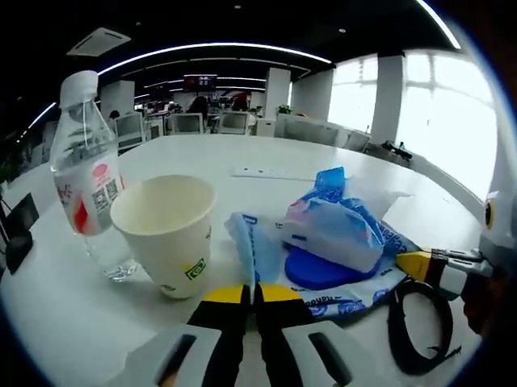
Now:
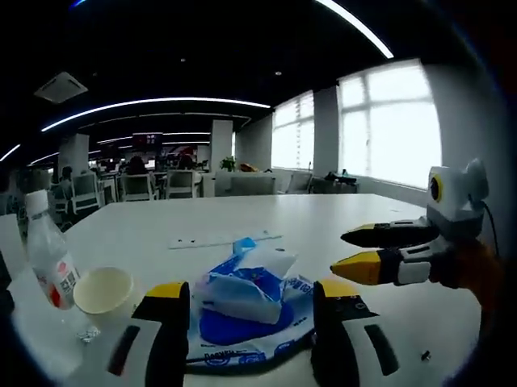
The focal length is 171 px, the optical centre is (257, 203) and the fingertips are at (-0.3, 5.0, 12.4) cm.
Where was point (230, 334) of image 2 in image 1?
[321, 278]
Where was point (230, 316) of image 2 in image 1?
[321, 257]
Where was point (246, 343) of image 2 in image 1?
[341, 289]
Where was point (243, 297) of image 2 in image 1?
[346, 233]
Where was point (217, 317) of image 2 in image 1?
[307, 257]
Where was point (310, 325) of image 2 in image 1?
[401, 274]
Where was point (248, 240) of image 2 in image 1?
[340, 171]
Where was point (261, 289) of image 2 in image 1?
[370, 227]
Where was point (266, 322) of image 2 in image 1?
[360, 268]
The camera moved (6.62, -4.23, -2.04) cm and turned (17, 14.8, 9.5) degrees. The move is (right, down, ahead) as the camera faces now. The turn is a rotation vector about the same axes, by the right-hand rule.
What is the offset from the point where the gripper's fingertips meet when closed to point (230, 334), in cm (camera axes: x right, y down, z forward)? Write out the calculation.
In image 1: (321, 278)
Lens distortion: too large to triangulate
Depth ≈ 14.1 cm
Right of the camera ≈ -2.8 cm
Down from the camera ≈ 14.0 cm
From the fingertips = (right, down, depth) - fingertips = (-2.8, 14.0, 14.1) - (-0.3, 5.0, 12.4) = (-2.5, 9.0, 1.7) cm
Between the fingers? no
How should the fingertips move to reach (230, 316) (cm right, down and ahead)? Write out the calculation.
In image 1: (321, 257)
Lens distortion: too large to triangulate
Depth ≈ 16.4 cm
Right of the camera ≈ -3.1 cm
Down from the camera ≈ 13.1 cm
From the fingertips = (right, down, depth) - fingertips = (-3.1, 13.1, 16.4) - (-0.3, 5.0, 12.4) = (-2.8, 8.1, 4.0) cm
Between the fingers? no
